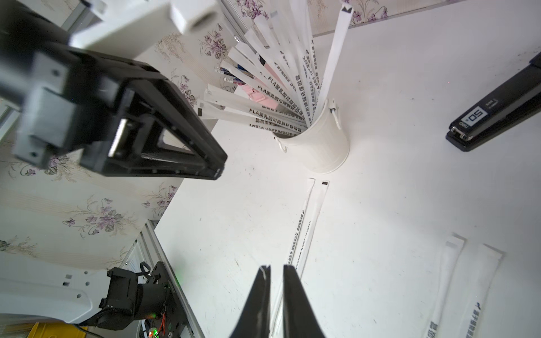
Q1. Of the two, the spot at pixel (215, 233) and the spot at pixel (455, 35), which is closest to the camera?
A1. spot at pixel (455, 35)

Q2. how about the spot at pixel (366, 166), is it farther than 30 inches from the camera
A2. No

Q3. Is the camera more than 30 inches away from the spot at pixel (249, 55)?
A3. No

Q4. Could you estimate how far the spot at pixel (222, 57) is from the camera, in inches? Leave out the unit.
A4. 28.3

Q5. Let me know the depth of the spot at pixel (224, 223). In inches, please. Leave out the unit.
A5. 17.4

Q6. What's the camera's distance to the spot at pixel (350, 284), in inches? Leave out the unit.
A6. 10.0

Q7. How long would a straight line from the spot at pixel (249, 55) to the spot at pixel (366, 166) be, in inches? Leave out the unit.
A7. 9.7

